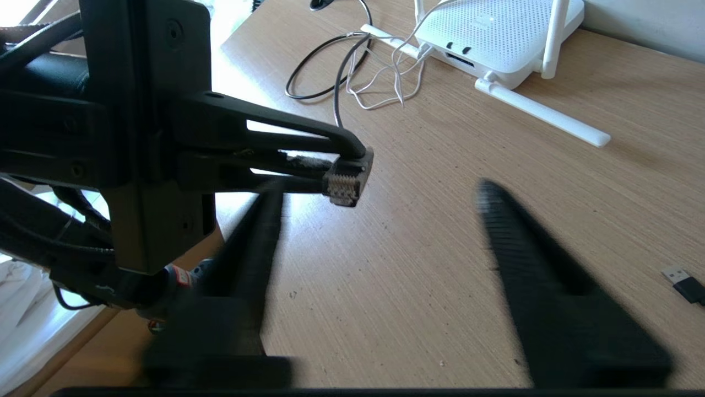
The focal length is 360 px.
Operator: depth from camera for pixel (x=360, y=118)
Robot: 55.8 cm.
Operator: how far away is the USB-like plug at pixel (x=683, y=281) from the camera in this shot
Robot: 26.2 cm.
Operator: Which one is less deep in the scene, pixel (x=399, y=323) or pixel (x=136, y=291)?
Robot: Pixel (x=399, y=323).
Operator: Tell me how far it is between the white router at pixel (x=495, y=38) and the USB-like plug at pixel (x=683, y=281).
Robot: 32.1 cm.
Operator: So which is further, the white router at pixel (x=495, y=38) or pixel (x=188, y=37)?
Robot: The white router at pixel (x=495, y=38).
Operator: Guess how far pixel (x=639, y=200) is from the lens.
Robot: 30.4 cm.
